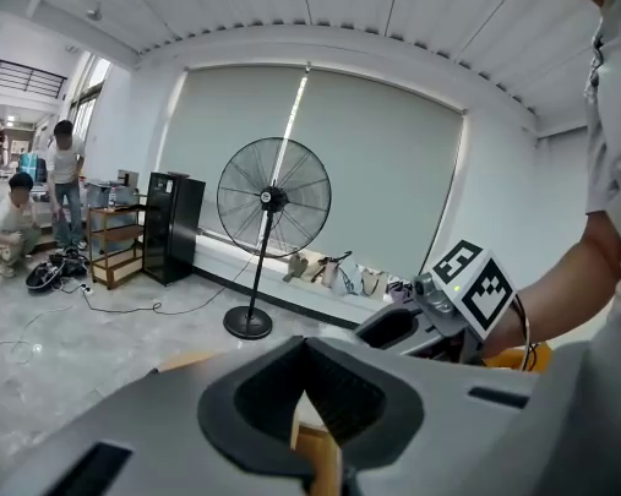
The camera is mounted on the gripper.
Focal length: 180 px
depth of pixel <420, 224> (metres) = 1.76
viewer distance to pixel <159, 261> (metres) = 1.50
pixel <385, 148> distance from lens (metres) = 1.67
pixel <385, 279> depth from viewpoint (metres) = 1.75
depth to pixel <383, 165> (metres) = 1.70
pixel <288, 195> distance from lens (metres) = 1.21
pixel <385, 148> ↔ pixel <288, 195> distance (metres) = 1.20
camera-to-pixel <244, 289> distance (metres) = 1.90
